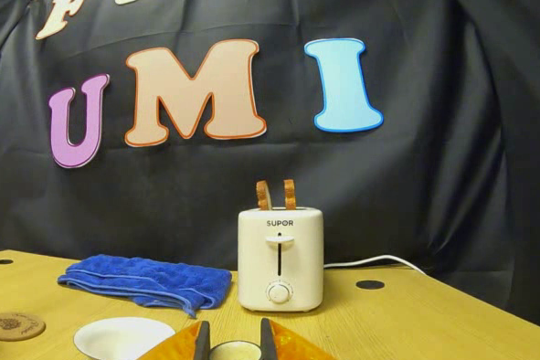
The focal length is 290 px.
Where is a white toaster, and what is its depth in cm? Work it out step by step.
Position in the image: (280, 232)
Edge pixels: (238, 259), (322, 259)
Span in the image = 322 - 238 = 84 px
Physical span ~ 12.5 cm
Depth = focal length * physical span / span in the image = 290 * 12.5 / 84 = 43.2 cm
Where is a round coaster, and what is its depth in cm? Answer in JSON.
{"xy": [12, 325], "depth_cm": 26.7}
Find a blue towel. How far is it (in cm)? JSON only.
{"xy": [186, 287], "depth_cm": 48.0}
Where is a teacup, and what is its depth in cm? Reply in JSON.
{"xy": [113, 339], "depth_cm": 22.2}
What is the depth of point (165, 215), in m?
0.747
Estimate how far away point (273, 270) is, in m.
0.405
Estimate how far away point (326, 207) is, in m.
0.654
